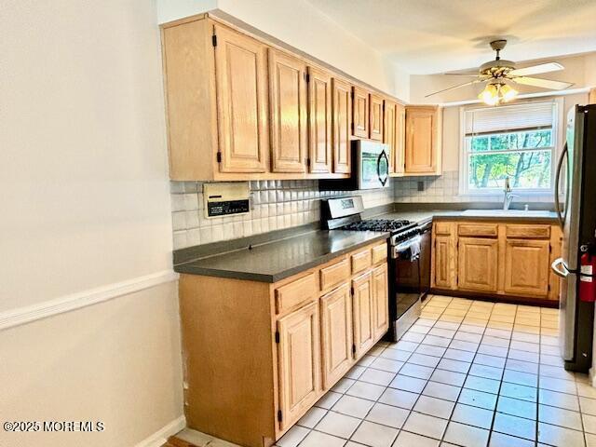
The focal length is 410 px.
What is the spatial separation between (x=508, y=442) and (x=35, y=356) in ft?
7.17

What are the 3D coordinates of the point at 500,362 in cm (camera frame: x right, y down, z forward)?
(144, 99, 294)

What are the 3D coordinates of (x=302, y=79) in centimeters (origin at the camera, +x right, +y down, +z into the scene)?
(3, -93, 266)

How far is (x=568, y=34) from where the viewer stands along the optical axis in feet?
11.1

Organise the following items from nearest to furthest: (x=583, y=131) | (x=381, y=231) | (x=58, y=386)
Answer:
1. (x=58, y=386)
2. (x=583, y=131)
3. (x=381, y=231)

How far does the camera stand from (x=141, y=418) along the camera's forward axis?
6.70ft

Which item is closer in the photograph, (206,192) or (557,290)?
(206,192)

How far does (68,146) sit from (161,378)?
48.4 inches

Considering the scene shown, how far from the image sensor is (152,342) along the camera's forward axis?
82.1 inches

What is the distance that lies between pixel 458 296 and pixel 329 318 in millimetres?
2641

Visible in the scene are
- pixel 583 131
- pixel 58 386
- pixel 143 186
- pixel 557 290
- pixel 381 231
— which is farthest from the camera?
pixel 557 290

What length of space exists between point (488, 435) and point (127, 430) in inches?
70.7

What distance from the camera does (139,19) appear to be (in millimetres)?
1973

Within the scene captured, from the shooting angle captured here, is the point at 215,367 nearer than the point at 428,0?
Yes

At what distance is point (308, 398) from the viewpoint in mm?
2271

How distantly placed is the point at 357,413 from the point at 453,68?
3645 millimetres

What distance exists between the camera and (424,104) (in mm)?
4688

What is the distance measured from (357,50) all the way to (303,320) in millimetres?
2307

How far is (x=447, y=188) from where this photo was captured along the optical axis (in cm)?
506

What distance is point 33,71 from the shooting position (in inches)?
61.6

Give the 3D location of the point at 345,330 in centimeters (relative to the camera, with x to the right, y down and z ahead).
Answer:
(30, 68, 265)

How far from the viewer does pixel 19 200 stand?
1.53 meters

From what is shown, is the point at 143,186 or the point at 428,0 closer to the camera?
the point at 143,186
